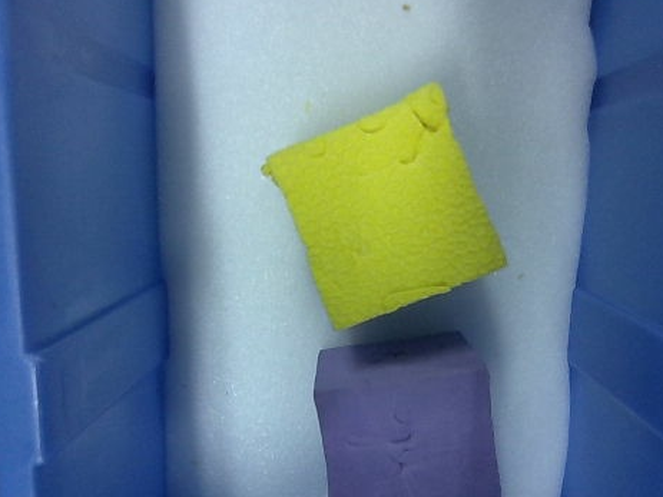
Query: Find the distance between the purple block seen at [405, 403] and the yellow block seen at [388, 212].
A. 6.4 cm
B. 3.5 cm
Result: A
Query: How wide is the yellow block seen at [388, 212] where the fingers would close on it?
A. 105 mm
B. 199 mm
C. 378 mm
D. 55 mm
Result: D
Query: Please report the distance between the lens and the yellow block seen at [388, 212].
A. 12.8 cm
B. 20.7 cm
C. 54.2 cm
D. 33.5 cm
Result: B
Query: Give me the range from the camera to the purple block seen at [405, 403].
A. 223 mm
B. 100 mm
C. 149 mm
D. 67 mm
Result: A
